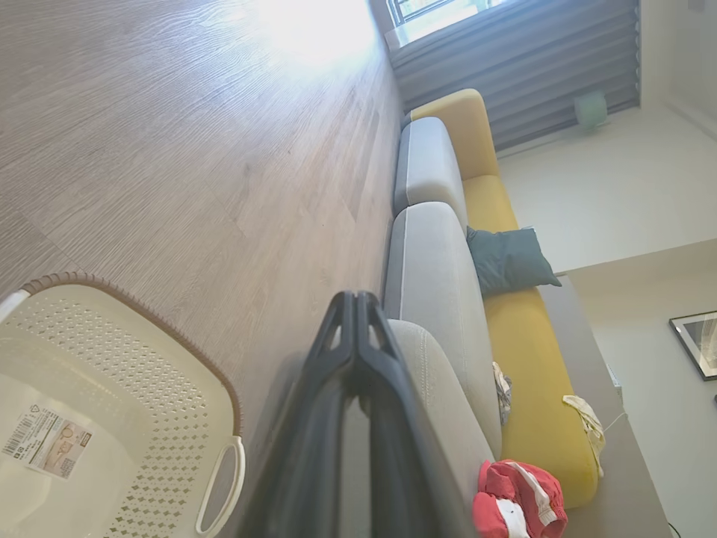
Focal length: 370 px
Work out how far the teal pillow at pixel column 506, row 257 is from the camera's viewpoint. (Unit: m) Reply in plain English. That's 1.91 m.
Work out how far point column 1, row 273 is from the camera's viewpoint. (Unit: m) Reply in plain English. That's 0.40 m.
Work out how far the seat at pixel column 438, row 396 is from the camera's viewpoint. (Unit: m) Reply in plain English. That's 0.66 m.
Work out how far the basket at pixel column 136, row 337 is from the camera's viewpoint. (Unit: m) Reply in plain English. That's 0.42 m.
